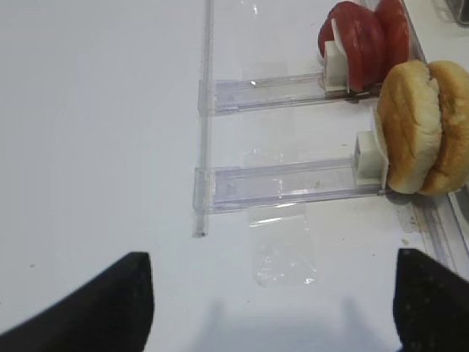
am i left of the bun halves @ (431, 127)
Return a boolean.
true
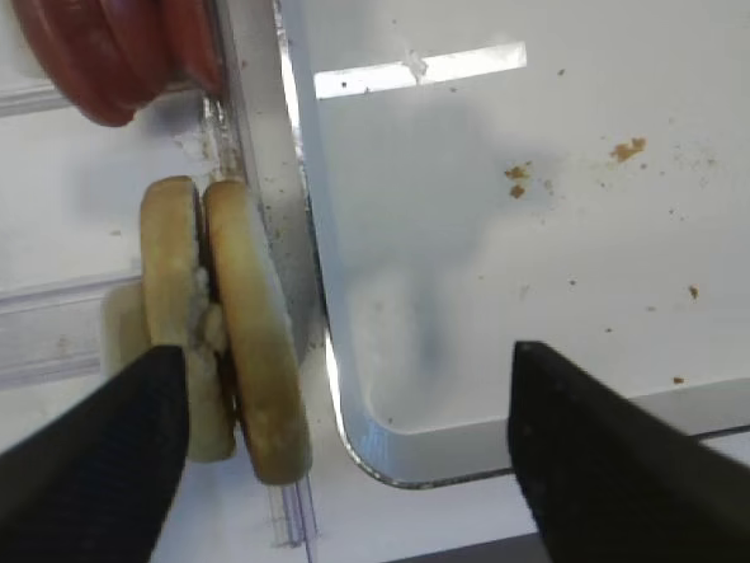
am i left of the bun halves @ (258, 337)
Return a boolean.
false
